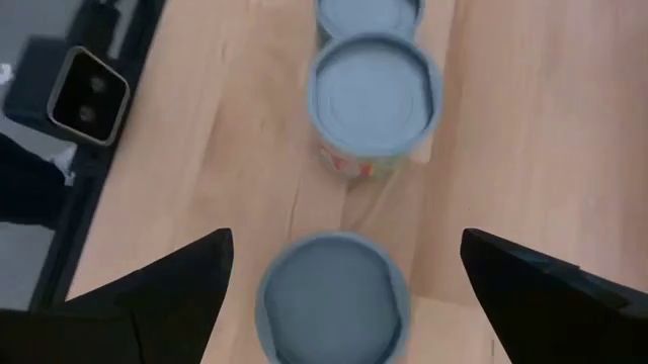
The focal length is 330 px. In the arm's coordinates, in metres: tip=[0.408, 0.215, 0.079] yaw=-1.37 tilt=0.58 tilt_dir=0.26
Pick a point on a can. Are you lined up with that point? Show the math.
Can: at (377, 80)
Where the gripper would land: (347, 244)
Offset right in the image: about 0.016 m
Offset up in the image: about 0.078 m
Image right, in the arm's axes = (cos(yaw), sin(yaw)) = (cos(-1.37), sin(-1.37)) = (0.199, -0.980)
Image up, in the arm's axes = (-sin(yaw), cos(yaw)) = (0.980, 0.199)
Move = offset right * image right + offset up * image up = 0.016 * (0.199, -0.980) + 0.078 * (0.980, 0.199) = (0.080, 0.000) m
Goal = tip + move = (0.408, 0.215) + (0.080, 0.000) = (0.488, 0.215) m
Length of the move = sqrt(0.080^2 + 0.000^2) = 0.080 m
Lined up (within 0.02 m)? 0.080 >= 0.02, so no
